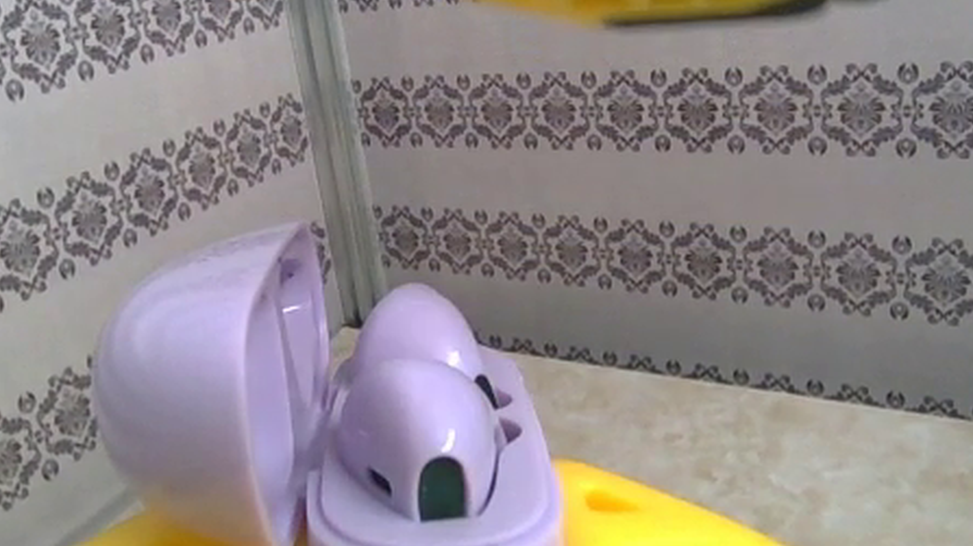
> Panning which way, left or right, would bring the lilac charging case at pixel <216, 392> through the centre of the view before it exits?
left
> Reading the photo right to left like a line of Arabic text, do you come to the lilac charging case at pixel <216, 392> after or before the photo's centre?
after
